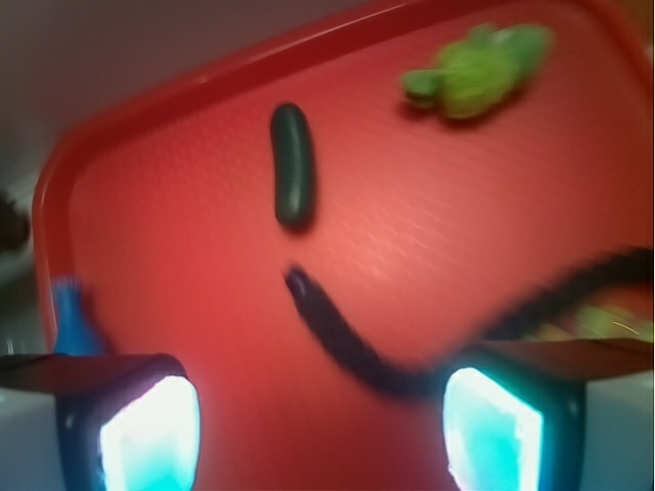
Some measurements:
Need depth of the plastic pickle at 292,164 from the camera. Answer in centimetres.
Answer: The camera is 19.5cm from the plastic pickle at 292,164.
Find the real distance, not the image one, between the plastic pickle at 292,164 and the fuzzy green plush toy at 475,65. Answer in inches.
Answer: I'd say 4.3in.
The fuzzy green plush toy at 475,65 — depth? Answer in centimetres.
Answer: I'd say 16.9cm.
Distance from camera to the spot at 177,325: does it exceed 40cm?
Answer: No
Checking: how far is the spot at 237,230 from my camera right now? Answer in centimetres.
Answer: I'd estimate 20.4cm.
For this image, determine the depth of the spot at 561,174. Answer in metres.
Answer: Close to 0.181m.
